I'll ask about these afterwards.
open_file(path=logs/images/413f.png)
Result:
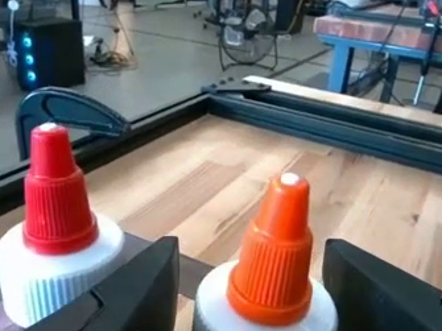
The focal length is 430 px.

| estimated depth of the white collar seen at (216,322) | 0.08 metres |
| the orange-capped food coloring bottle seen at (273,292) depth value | 0.08 metres |
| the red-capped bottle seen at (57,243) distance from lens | 0.09 metres |
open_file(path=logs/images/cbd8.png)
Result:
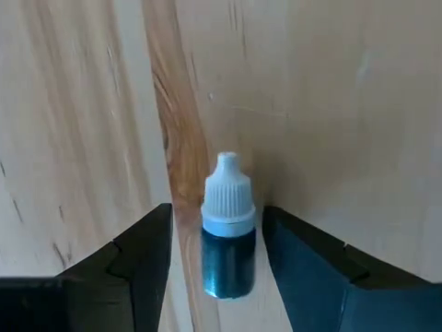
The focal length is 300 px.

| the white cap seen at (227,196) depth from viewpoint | 0.10 metres |
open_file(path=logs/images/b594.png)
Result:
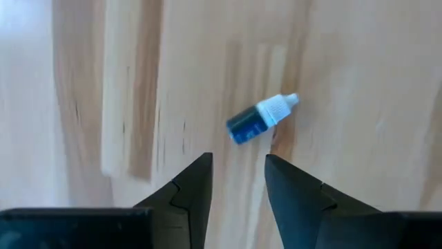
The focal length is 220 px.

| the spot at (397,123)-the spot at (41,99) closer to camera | the spot at (397,123) |
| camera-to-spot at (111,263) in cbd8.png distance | 0.06 metres |
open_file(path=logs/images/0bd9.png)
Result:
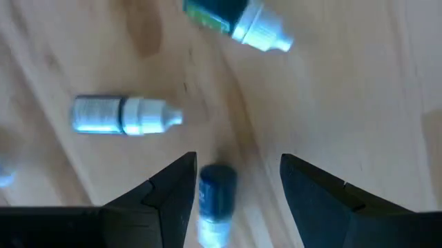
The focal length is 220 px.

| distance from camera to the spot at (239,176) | 0.12 metres |
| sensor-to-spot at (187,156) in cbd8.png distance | 0.11 metres |
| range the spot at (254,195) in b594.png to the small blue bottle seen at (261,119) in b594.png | 0.06 metres |
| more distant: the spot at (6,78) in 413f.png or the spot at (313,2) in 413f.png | the spot at (313,2) in 413f.png |
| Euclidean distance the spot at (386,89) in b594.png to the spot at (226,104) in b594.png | 0.10 metres |
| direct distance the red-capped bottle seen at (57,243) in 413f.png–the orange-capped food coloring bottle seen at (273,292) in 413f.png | 0.05 metres |
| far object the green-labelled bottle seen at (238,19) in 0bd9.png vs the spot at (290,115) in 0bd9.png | the spot at (290,115) in 0bd9.png |
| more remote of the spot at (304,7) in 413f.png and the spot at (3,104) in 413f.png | the spot at (304,7) in 413f.png |
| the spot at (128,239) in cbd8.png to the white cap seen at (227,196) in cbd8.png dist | 0.03 metres |
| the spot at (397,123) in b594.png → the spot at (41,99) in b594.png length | 0.27 metres |
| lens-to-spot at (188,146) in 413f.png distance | 0.39 metres |
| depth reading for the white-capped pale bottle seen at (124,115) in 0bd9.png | 0.10 metres |
